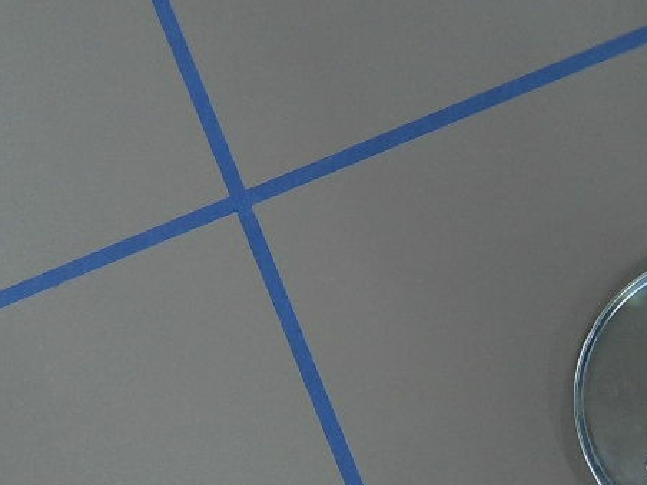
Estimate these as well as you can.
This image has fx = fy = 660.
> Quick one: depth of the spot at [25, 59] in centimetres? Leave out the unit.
42.2
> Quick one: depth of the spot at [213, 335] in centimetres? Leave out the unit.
40.0
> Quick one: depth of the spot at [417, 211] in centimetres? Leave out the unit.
39.7
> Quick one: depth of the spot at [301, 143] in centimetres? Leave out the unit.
40.5
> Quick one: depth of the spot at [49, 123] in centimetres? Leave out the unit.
41.8
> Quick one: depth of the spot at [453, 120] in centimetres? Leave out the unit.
40.0
